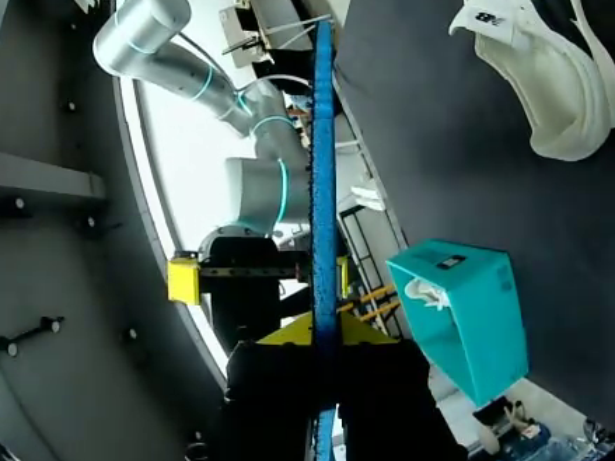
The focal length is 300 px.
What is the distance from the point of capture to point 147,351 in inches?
114.66

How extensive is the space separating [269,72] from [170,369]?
3.32 metres

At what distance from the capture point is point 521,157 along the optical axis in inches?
12.63

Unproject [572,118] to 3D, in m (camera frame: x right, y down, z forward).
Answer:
(0.213, -0.084, 0.153)

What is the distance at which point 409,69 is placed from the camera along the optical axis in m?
0.50

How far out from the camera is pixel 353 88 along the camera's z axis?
2.828 feet

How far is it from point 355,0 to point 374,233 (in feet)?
9.43

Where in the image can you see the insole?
(324, 180)

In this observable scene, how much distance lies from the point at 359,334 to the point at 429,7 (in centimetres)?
49.1

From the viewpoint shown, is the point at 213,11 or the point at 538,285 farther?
the point at 213,11

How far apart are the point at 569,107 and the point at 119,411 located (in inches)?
134.27

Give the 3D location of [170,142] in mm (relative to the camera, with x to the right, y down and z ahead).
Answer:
(-1684, -1025, 3205)

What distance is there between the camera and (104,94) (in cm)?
277.3

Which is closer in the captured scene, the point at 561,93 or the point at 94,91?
the point at 561,93

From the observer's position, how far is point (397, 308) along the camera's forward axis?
3.26 m

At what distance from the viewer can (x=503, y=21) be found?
141mm

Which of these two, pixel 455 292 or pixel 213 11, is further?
pixel 213 11

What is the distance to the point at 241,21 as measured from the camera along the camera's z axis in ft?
8.64
